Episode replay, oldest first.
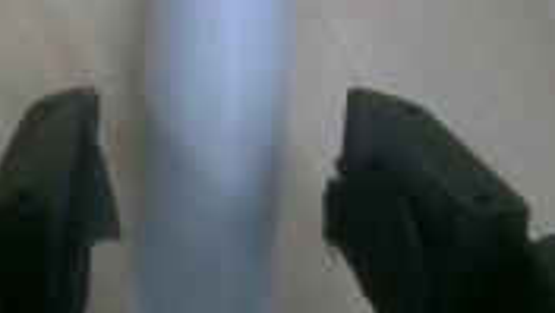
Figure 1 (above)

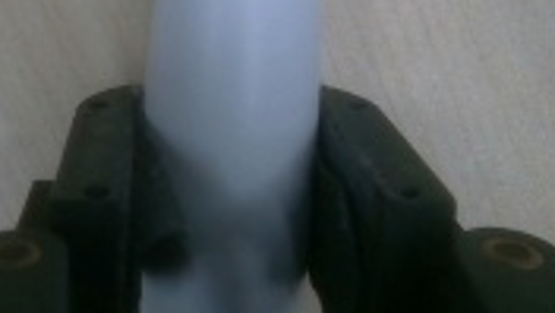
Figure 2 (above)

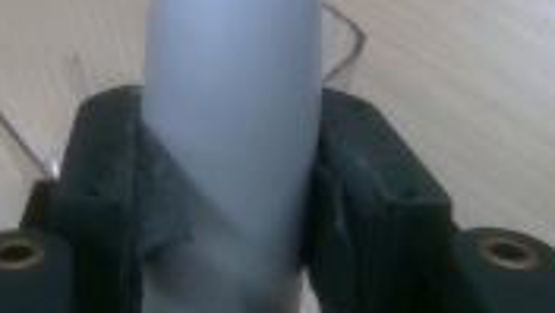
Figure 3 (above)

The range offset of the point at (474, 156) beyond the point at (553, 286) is 10in.
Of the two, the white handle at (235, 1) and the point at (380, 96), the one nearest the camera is the white handle at (235, 1).
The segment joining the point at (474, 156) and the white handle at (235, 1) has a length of 10in.
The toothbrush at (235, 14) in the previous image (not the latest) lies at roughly 3in from the camera.
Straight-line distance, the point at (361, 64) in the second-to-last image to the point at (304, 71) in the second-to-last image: 1in.
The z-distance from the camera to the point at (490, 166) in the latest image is 12in.
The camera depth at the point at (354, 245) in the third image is 3in.
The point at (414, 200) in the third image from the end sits 3in from the camera.
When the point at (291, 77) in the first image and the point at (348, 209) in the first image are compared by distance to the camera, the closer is the point at (348, 209) in the first image.
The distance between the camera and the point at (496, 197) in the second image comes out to 5in.
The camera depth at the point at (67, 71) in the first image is 5in.
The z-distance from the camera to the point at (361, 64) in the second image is 4in.
